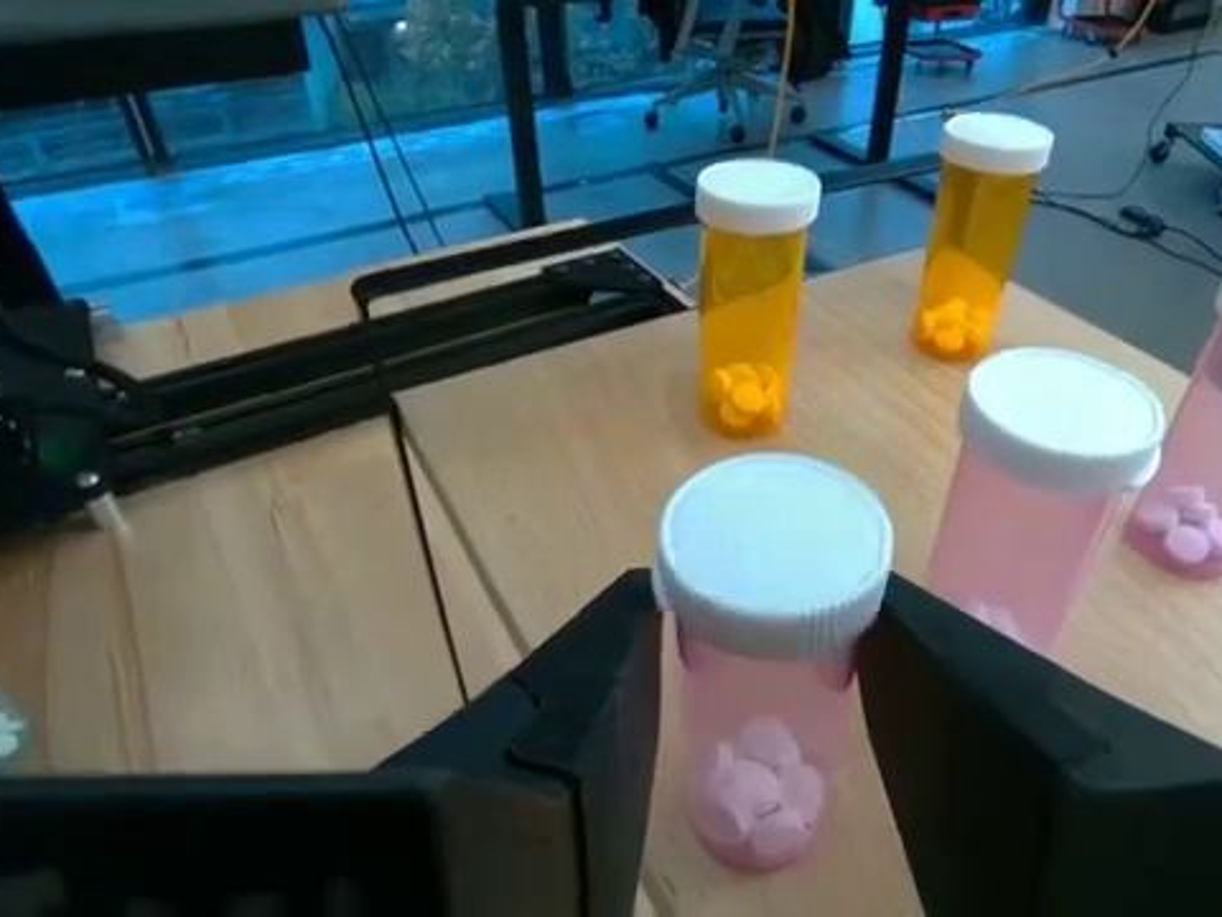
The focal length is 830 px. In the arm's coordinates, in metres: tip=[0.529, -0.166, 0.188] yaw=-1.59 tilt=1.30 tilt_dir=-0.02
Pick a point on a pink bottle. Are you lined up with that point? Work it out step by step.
Pink bottle: at (775, 668)
Going straight down, the gripper lands at: (770, 597)
Gap right in the image ≈ -0.001 m
Gap up in the image ≈ -0.018 m
Image right, in the arm's axes = (cos(yaw), sin(yaw)) = (cos(-1.59), sin(-1.59)) = (-0.019, -1.000)
Image up, in the arm's axes = (-sin(yaw), cos(yaw)) = (1.000, -0.019)
Move = gap right · image right + gap up · image up = -0.001 · (-0.019, -1.000) + (-0.018) · (1.000, -0.019) = (-0.018, 0.001) m
New position = tip + move = (0.529, -0.166) + (-0.018, 0.001) = (0.511, -0.165) m
Length of the move = √((-0.018)² + 0.001²) = 0.018 m
Lined up (within 0.02 m)? 0.018 < 0.02, so yes
